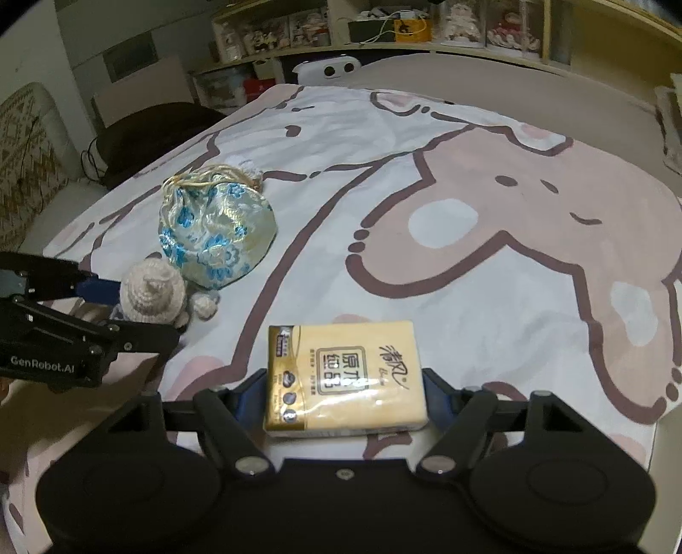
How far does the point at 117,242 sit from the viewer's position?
26.2 centimetres

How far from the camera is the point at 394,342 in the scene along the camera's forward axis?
0.135 meters

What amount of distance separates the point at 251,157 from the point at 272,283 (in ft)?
0.691

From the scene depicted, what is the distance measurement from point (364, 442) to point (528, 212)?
22.4 cm

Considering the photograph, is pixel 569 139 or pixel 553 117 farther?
pixel 553 117

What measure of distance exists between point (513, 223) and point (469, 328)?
0.365 ft

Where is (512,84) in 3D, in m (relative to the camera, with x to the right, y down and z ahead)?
(0.351, -0.454, 0.499)

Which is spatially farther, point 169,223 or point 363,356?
point 169,223

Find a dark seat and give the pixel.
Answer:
(141, 132)

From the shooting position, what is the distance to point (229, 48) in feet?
3.653

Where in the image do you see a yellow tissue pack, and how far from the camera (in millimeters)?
[345, 370], 128 millimeters

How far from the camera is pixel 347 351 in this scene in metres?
0.133

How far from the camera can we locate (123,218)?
29.0 cm

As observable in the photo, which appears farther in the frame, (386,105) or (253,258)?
(386,105)

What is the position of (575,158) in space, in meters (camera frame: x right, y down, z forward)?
(0.268, -0.161, 0.276)

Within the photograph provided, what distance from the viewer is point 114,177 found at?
0.838 meters

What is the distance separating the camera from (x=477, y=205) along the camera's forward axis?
24.3 cm

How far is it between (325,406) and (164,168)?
407mm

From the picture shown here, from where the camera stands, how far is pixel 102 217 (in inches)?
11.79
